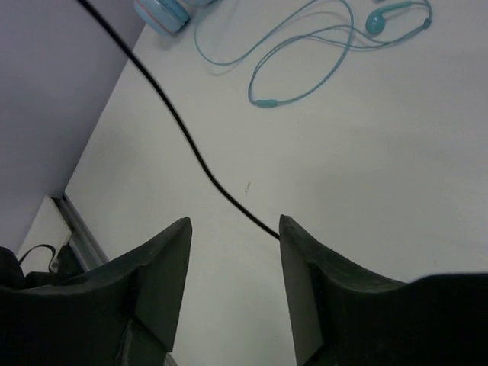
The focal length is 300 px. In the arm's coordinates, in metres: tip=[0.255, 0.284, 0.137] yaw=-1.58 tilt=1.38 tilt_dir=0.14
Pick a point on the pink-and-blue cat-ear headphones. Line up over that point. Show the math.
Pink-and-blue cat-ear headphones: pixel (166, 17)
Where the gripper would land: (330, 261)
Gap right in the image ≈ -0.172 m
Gap up in the image ≈ 0.364 m
Image right, in the arm's axes = (cos(yaw), sin(yaw)) = (cos(-1.58), sin(-1.58)) = (-0.009, -1.000)
Image up, in the arm's axes = (-sin(yaw), cos(yaw)) = (1.000, -0.009)
Move = gap right × image right + gap up × image up = -0.172 × (-0.009, -1.000) + 0.364 × (1.000, -0.009) = (0.366, 0.169) m
Target = tip + move = (0.255, 0.284) + (0.366, 0.169) = (0.621, 0.453) m
Length of the move = √(0.366² + 0.169²) = 0.403 m
Lined up to begin with (within 0.02 m)? 0.403 ≥ 0.02, so no
